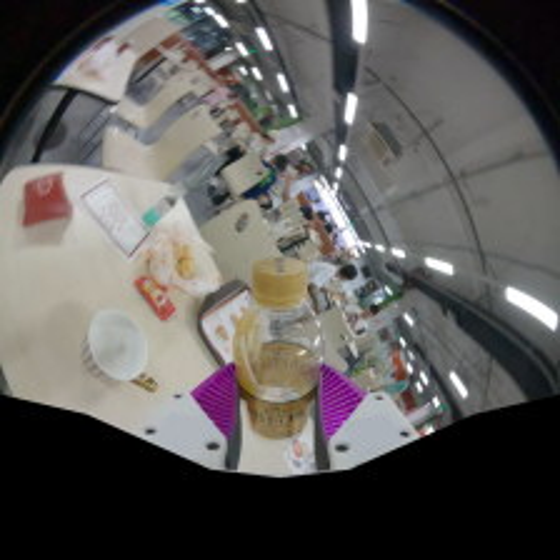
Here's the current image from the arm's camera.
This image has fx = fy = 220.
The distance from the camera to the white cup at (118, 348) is 8 in.
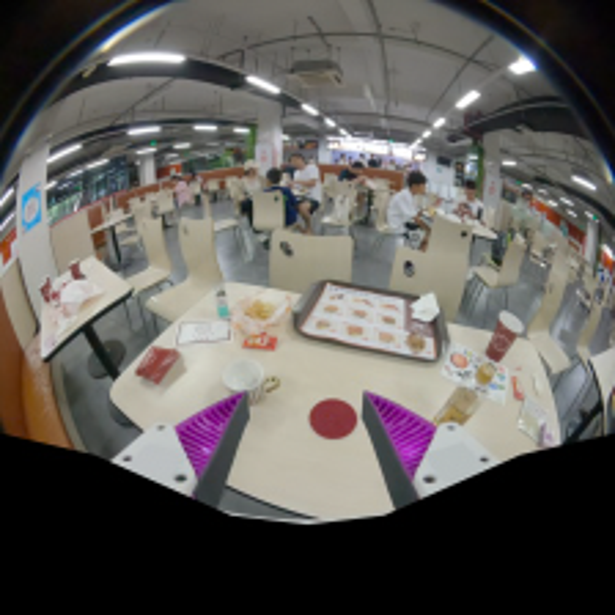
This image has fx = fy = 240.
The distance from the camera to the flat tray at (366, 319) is 26 in.
